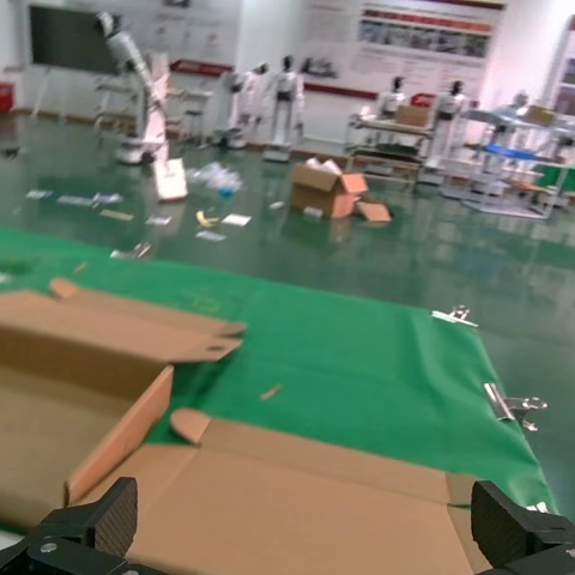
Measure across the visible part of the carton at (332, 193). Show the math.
Real size ≈ 65.2 cm
Opposite edges: (293, 187), (356, 198)
Size in pixels = √((356 − 293)² + (198 − 187)²) = 64 px
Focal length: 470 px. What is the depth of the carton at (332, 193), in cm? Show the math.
Distance = focal length × real size / size in pixels = 470 × 65.2 / 64 = 478.8 cm
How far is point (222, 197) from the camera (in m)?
4.774
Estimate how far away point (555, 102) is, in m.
5.817
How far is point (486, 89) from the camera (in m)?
5.966
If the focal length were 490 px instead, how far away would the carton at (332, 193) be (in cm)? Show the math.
Distance = focal length × real size / size in pixels = 490 × 65.2 / 64 = 499.2 cm
